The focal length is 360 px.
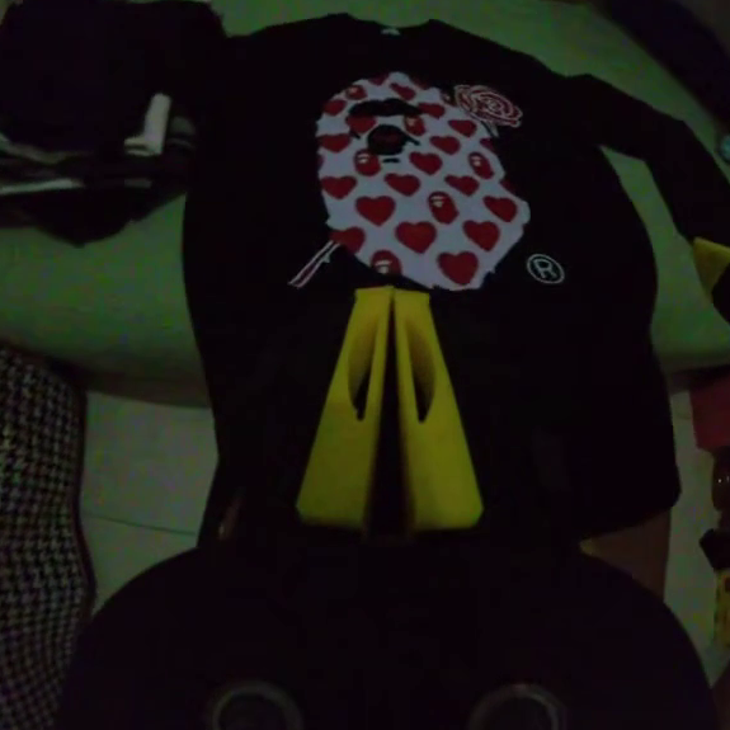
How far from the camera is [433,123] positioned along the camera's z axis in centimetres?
61.7

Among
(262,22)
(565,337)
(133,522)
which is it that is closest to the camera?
(565,337)

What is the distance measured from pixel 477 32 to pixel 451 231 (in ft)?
2.836

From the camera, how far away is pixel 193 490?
114.8cm

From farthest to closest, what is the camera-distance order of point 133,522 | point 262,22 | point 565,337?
point 133,522, point 262,22, point 565,337

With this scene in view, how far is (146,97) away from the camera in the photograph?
42.1cm

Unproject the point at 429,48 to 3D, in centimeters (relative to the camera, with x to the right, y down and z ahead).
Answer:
(15.6, -81.6, 68.7)

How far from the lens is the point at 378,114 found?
612mm

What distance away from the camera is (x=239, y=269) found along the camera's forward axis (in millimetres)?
504

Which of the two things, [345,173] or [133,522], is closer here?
[345,173]

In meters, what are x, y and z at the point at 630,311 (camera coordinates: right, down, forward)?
(0.473, -0.082, 0.525)

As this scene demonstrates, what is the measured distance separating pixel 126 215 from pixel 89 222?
0.069 meters

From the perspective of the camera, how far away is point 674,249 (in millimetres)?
582

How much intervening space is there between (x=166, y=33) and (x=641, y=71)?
175.3 centimetres

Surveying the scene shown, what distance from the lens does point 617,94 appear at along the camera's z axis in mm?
690

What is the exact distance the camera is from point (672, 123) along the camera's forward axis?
71.8 cm

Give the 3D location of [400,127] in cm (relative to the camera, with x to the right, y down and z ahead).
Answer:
(6.5, -46.8, 60.6)

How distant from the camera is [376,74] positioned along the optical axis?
2.126 ft

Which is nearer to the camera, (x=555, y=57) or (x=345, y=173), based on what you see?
(x=345, y=173)

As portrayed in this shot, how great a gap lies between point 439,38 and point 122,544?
1914 millimetres

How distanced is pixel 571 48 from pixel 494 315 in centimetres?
125.4

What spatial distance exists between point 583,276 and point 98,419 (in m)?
1.586

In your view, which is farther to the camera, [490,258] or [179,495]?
[179,495]
